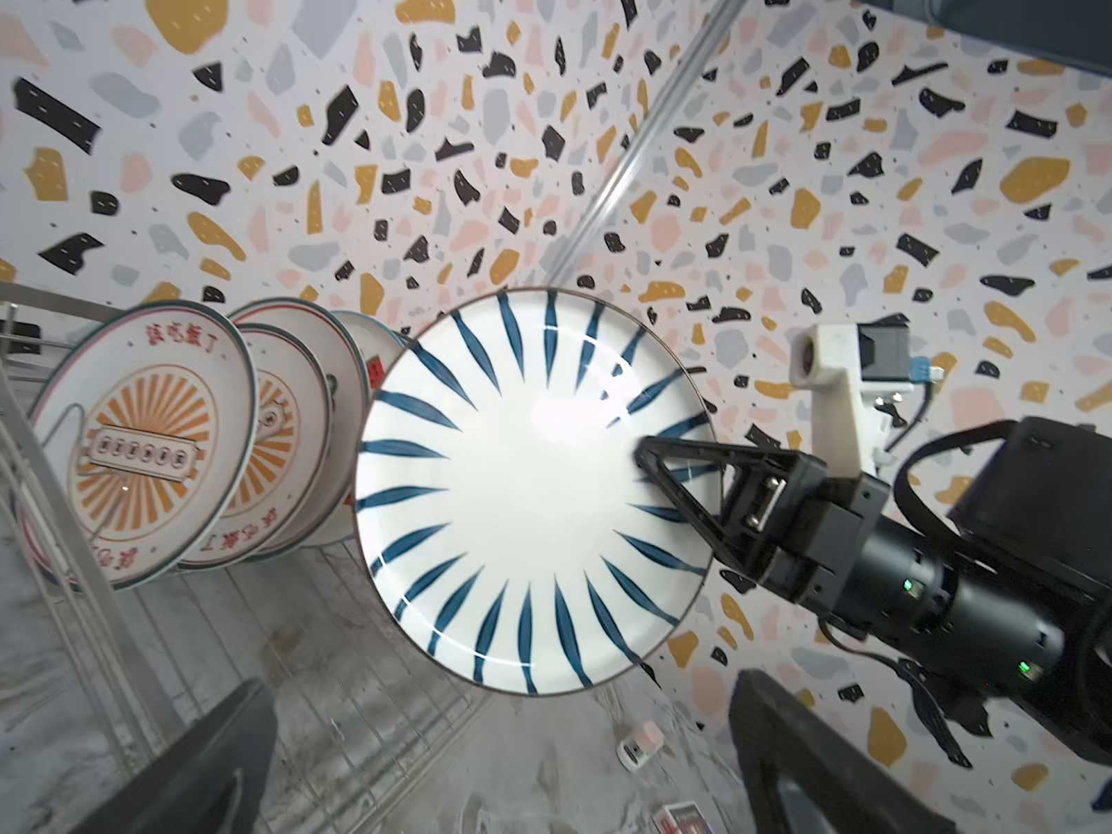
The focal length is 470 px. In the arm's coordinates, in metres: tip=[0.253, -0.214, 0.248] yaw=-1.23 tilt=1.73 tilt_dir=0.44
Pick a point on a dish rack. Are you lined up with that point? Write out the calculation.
Dish rack: at (284, 620)
Spot straight below the gripper: below the image
Offset right in the image ≈ -0.055 m
Offset up in the image ≈ 0.254 m
Image right, in the arm's axes = (cos(yaw), sin(yaw)) = (cos(-1.23), sin(-1.23)) = (0.334, -0.942)
Image up, in the arm's axes = (-sin(yaw), cos(yaw)) = (0.942, 0.334)
Move = offset right × image right + offset up × image up = -0.055 × (0.334, -0.942) + 0.254 × (0.942, 0.334) = (0.221, 0.137) m
Target = tip + move = (0.253, -0.214) + (0.221, 0.137) = (0.474, -0.077) m
Length of the move = √(0.221² + 0.137²) = 0.260 m
Lined up (within 0.02 m)? 0.260 ≥ 0.02, so no
